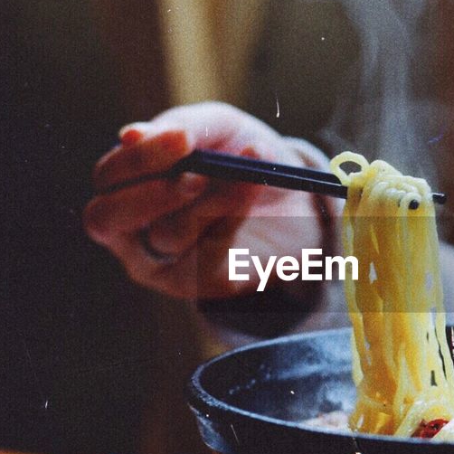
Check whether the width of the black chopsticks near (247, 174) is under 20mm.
yes
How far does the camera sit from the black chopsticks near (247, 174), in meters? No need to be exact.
about 0.50m
